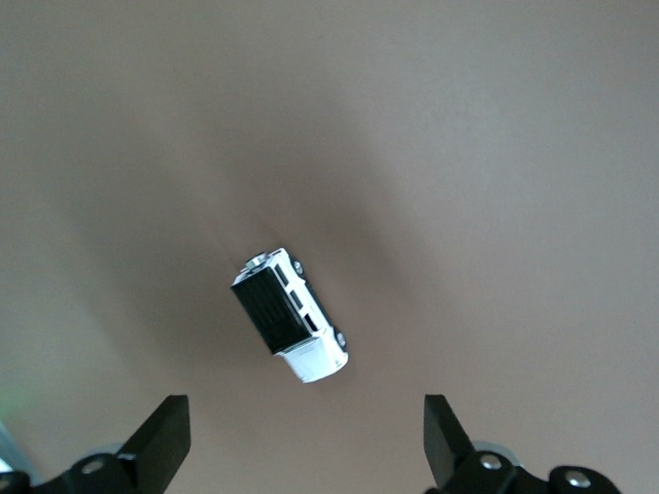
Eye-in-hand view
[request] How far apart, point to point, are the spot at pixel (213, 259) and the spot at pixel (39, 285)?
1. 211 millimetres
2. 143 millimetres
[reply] 1.
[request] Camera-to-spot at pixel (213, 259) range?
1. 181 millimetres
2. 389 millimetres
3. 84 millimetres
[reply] 2.
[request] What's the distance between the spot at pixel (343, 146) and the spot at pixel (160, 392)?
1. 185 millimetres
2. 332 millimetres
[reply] 2.
